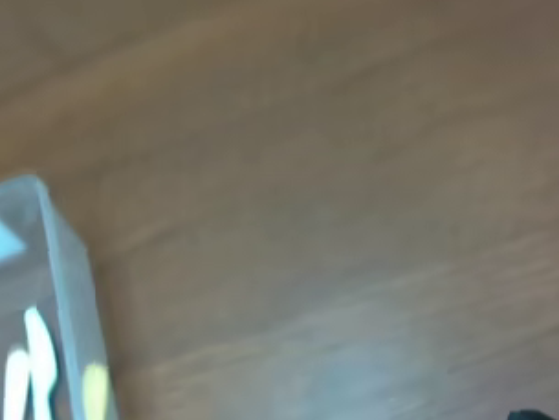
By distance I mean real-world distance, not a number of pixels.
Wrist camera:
The estimated distance from the spot at pixel (x=105, y=85) to the spot at pixel (x=241, y=409) is 0.38m.
The image puts the spot at pixel (x=4, y=68) at a depth of 0.63m.
From the camera's viewpoint, the farther of the spot at pixel (x=332, y=329) and the spot at pixel (x=68, y=182) is the spot at pixel (x=68, y=182).
Between the spot at pixel (x=105, y=85) and the spot at pixel (x=341, y=347), the more distant from the lens is the spot at pixel (x=105, y=85).
